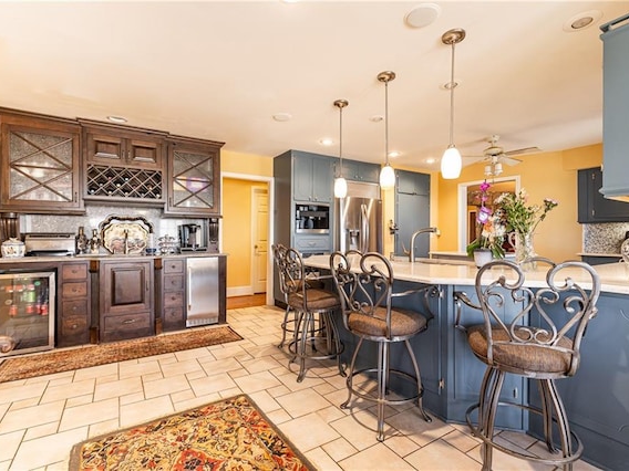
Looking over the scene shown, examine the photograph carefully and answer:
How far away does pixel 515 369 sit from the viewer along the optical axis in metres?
1.36

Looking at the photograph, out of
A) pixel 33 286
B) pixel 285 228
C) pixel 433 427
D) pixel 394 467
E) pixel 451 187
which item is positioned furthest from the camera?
pixel 451 187

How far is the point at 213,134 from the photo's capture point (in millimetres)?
4036

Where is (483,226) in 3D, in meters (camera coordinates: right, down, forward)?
(1.20, -0.07, 2.17)

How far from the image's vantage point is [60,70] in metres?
2.47

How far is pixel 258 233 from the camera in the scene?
6388mm

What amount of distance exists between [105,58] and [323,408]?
295 centimetres

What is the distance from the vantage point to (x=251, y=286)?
633 cm

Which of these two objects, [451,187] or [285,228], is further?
[451,187]

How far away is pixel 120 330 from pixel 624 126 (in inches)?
178

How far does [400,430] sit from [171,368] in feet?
6.73

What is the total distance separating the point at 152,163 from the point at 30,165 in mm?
1147

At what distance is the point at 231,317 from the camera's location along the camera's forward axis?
4.57 m

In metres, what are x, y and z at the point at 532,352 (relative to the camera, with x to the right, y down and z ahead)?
(0.97, 0.52, 1.35)

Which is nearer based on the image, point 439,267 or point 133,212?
point 439,267

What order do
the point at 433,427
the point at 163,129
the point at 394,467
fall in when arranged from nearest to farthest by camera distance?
the point at 394,467 → the point at 433,427 → the point at 163,129

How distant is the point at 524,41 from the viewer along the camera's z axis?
203cm

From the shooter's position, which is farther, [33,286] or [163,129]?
[163,129]

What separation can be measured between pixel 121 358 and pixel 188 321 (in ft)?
3.14

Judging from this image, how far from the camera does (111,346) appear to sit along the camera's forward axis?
11.1 ft

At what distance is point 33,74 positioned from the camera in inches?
100

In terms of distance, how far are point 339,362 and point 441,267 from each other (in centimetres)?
120

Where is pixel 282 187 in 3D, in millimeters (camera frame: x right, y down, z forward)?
(-496, -769, 4950)
